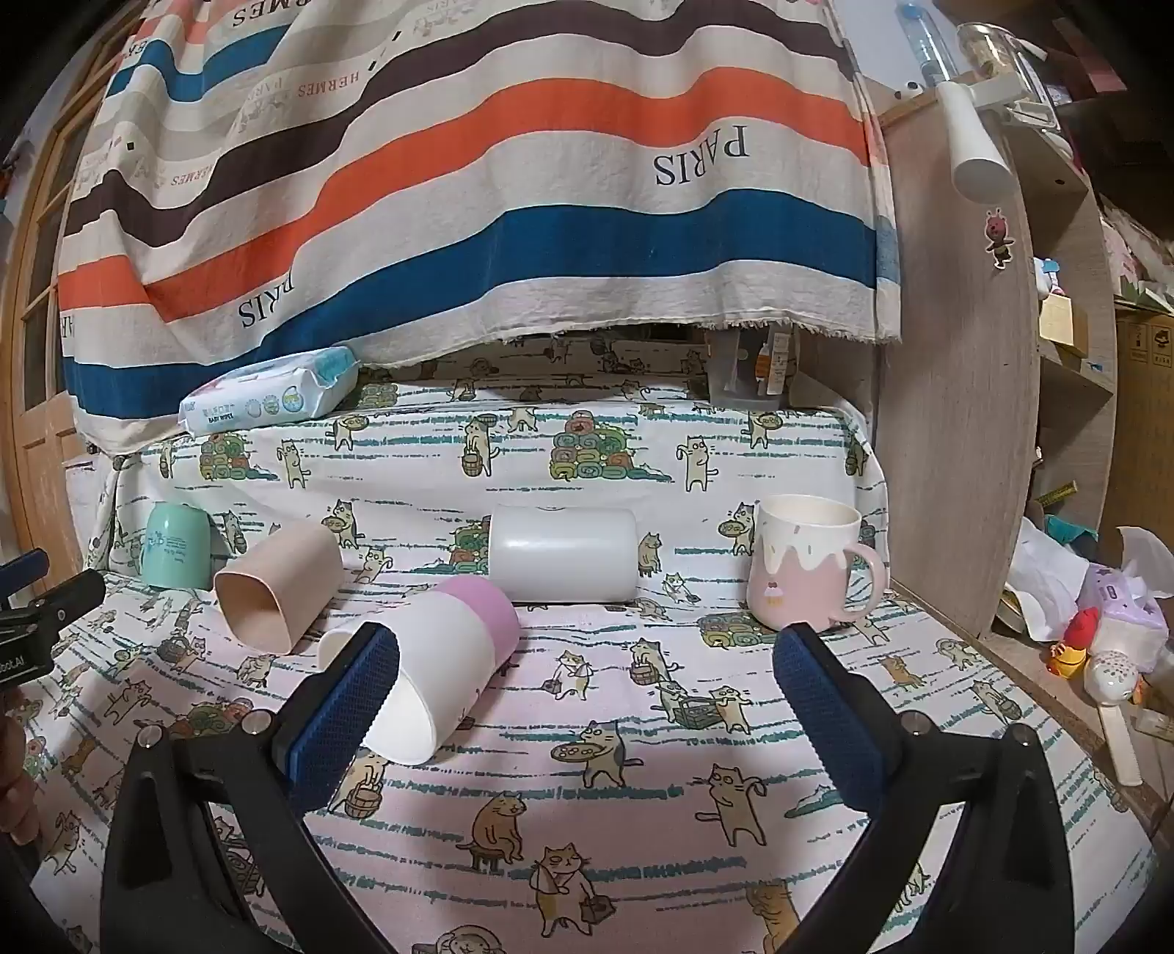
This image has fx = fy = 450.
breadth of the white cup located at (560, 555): 7.3 centimeters.
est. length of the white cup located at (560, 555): 10.9 centimeters.
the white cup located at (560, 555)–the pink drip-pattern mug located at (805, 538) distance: 17.6 centimeters.
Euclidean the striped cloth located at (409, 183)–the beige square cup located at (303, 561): 36.4 centimeters.
